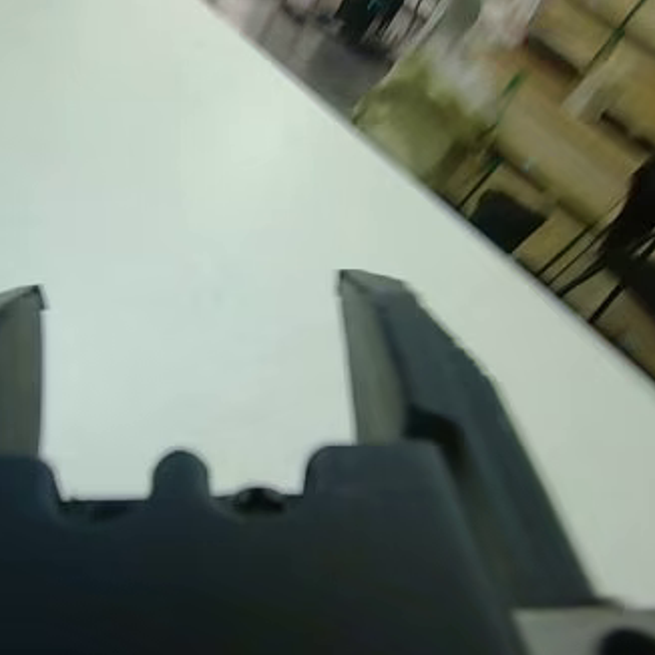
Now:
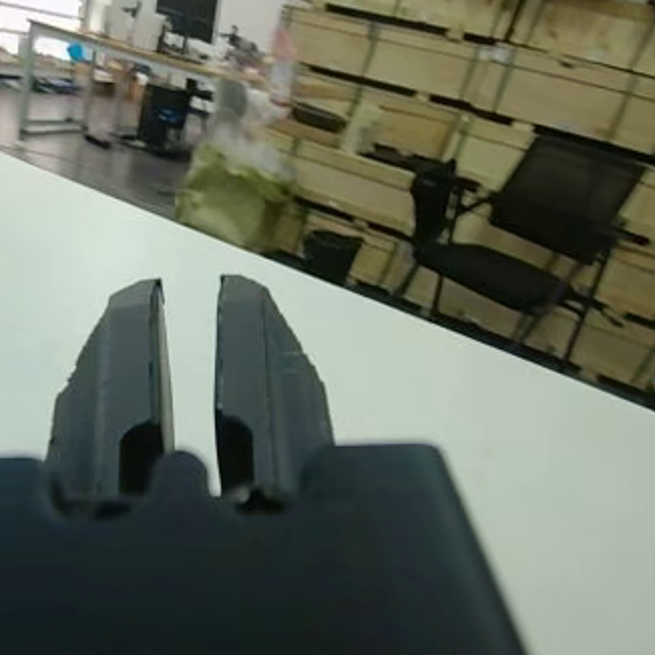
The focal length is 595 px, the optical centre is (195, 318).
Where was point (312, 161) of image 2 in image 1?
[524, 111]
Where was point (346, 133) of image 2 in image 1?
[576, 89]
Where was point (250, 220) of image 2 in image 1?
[429, 154]
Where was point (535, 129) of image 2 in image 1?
out of view
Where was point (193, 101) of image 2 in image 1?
out of view
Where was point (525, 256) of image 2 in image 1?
out of view
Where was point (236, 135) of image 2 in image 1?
[450, 53]
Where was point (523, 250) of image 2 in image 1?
out of view
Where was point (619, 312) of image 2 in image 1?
out of view
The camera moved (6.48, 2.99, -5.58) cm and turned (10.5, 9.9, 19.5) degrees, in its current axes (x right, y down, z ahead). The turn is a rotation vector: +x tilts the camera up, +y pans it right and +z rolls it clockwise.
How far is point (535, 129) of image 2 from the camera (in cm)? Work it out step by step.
Match in image 1: out of view, so can't triangulate
Estimated depth ≈ 255.5 cm
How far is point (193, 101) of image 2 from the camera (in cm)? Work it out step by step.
Match in image 1: out of view, so can't triangulate
Estimated depth ≈ 483.3 cm
